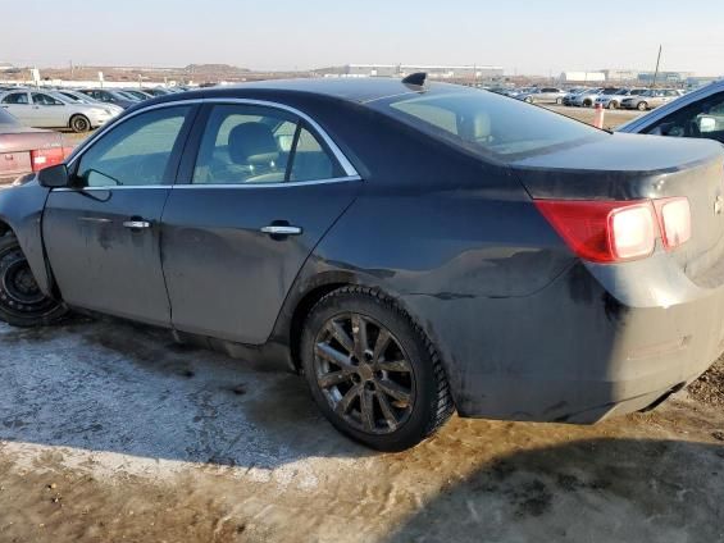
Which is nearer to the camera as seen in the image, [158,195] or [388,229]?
[388,229]

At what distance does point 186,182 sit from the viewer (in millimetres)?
3477

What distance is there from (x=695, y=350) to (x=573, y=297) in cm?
58

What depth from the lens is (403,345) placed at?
2.76 meters

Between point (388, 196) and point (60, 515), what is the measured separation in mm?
1796

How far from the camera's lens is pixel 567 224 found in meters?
2.40

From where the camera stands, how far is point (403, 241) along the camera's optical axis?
2.67m

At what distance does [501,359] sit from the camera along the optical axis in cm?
256

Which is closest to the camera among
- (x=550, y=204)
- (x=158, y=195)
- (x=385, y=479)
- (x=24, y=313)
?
(x=550, y=204)

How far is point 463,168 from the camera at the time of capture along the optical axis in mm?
2636

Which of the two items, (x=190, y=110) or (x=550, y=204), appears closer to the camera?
(x=550, y=204)

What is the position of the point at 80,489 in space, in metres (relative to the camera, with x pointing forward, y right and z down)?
(2.87, -1.17, 0.91)

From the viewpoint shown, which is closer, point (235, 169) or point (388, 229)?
point (388, 229)

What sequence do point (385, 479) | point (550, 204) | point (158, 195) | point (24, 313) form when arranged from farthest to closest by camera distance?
point (24, 313) → point (158, 195) → point (385, 479) → point (550, 204)

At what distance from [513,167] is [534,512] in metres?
1.31

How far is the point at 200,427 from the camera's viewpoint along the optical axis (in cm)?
335

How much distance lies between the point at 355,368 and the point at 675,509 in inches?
53.4

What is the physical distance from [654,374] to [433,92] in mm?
1731

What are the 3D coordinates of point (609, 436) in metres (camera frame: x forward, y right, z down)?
(3.16, 1.13, 0.75)

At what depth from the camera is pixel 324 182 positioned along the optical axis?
2960 mm

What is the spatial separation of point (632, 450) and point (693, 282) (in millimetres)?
880

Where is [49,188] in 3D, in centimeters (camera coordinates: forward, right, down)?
(420, -190, -50)

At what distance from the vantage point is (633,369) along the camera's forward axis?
2.44 metres
